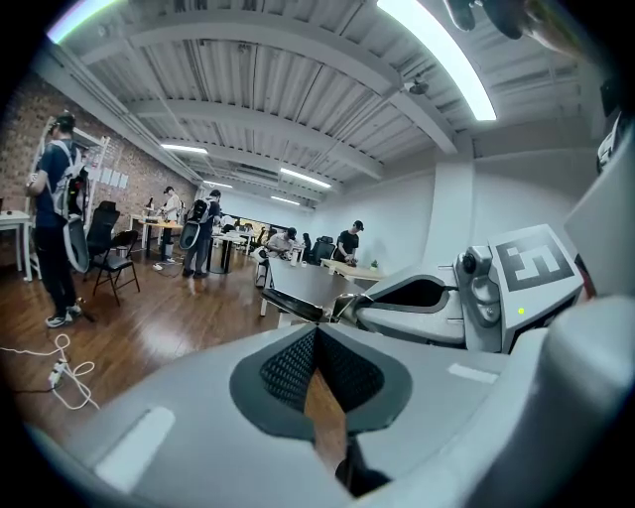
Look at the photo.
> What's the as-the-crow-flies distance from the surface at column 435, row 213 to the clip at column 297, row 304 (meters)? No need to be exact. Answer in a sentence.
The clip at column 297, row 304 lies at a distance from the surface at column 435, row 213 of about 2.31 m.
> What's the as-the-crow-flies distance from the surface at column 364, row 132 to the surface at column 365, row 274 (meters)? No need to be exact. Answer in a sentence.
The surface at column 365, row 274 lies at a distance from the surface at column 364, row 132 of about 2.40 m.
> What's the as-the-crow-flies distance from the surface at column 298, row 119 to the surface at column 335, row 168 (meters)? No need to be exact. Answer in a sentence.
The surface at column 335, row 168 lies at a distance from the surface at column 298, row 119 of about 1.85 m.
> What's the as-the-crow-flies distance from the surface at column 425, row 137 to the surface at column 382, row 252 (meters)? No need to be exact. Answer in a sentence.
The surface at column 382, row 252 lies at a distance from the surface at column 425, row 137 of about 2.15 m.
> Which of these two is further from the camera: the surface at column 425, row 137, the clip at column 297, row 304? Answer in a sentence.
Ranking the surface at column 425, row 137 and the clip at column 297, row 304 by depth, the farther comes out as the surface at column 425, row 137.
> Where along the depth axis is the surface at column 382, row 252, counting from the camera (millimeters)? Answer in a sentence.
Relative to the camera, the surface at column 382, row 252 sits at a depth of 2785 mm.
